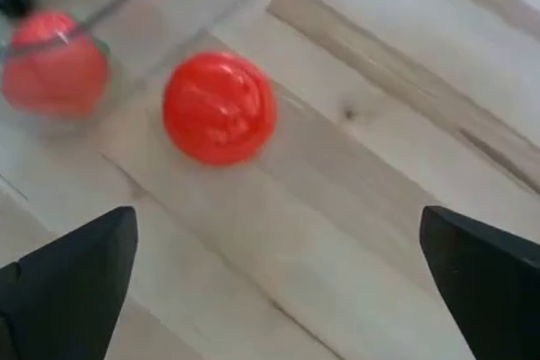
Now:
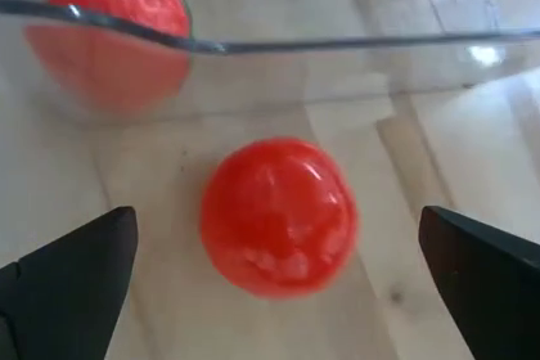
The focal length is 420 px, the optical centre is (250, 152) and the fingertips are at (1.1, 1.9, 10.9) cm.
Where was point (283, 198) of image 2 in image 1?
[208, 95]
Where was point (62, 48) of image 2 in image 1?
[23, 86]
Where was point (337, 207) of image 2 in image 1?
[245, 79]
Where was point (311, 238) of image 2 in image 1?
[238, 107]
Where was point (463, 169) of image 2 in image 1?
out of view
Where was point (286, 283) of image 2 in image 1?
[242, 140]
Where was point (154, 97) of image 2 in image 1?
[100, 86]
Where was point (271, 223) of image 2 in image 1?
[208, 113]
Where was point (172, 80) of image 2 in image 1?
[100, 68]
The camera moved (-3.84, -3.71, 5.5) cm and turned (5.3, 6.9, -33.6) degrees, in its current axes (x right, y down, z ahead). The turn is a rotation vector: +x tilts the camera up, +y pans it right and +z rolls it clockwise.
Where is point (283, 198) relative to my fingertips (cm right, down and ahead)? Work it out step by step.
Same point in image 1: (208, 95)
Lens distortion: small
Corrected for the turn = (208, 95) rotated by (-5.3, -6.9, 33.6) degrees = (188, 103)
Disparity in x = 188 - 283 = -95 px
Pixels from centre = 188 - 250 = -62 px
Depth = (focal length * move right - pixels from centre * move ahead) / disparity = (420 * (-3.84) - (-62) * 5.5) / (-95) = (-1612.8 - (-341)) / (-95) = -1271.8 / (-95) = 13.4 cm
Right of the camera = (x - centre x) * depth / focal length = (283 - 250) * 13.4 / 420 = 1.1 cm
Down from the camera = (y - centre y) * depth / focal length = (198 - 152) * 13.4 / 420 = 1.5 cm
Offset = (right, down, depth) - fingertips = (1.1, 1.5, 13.4) - (1.1, 1.9, 10.9) = (0.0, -0.4, 2.5) cm
Between the fingers? no
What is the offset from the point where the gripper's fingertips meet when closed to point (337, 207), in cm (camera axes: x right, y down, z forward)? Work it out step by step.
Same point in image 1: (245, 79)
Lens distortion: small
Corrected for the turn = (245, 79) rotated by (-5.3, -6.9, 33.6) degrees = (227, 111)
Disparity in x = 227 - 337 = -110 px
Pixels from centre = 227 - 250 = -23 px
Depth = (focal length * move right - pixels from centre * move ahead) / disparity = (420 * (-3.84) - (-23) * 5.5) / (-110) = (-1612.8 - (-126.5)) / (-110) = -1486.3 / (-110) = 13.5 cm
Right of the camera = (x - centre x) * depth / focal length = (337 - 250) * 13.5 / 420 = 2.8 cm
Down from the camera = (y - centre y) * depth / focal length = (207 - 152) * 13.5 / 420 = 1.8 cm
Offset = (right, down, depth) - fingertips = (2.8, 1.8, 13.5) - (1.1, 1.9, 10.9) = (1.7, -0.1, 2.6) cm
Between the fingers? no
